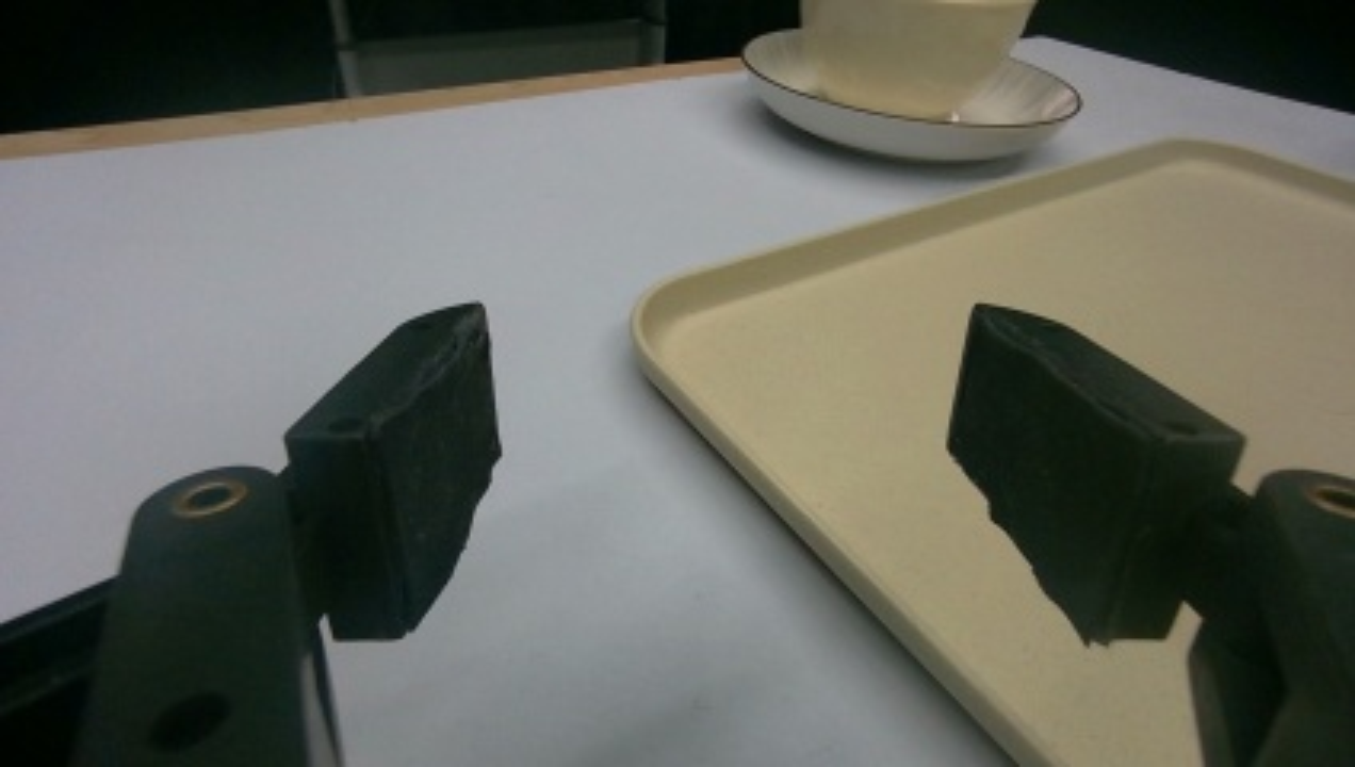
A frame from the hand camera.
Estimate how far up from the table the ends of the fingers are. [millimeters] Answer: Around 63 mm
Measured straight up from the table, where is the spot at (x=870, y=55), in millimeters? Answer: Around 46 mm
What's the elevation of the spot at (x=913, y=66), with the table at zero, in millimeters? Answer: Around 44 mm
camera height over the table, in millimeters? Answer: Around 127 mm
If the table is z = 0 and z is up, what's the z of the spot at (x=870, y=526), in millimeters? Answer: Around 0 mm
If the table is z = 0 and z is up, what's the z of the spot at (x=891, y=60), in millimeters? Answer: Around 45 mm
